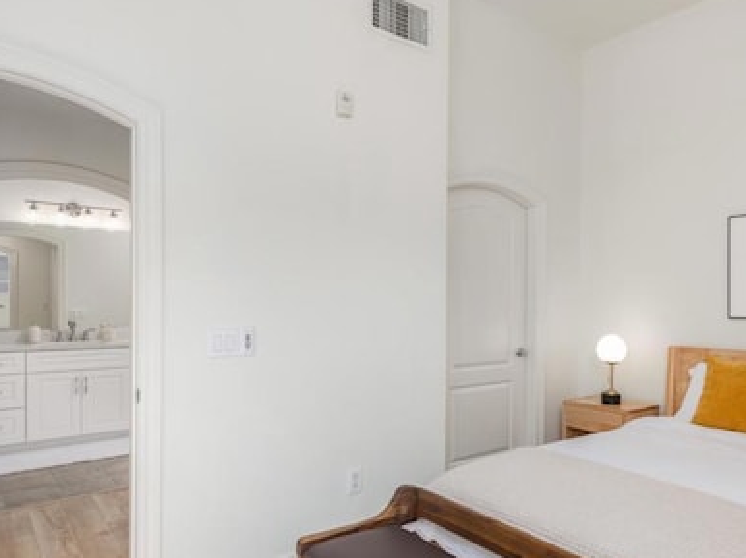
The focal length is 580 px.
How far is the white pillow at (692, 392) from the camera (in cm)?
345.7
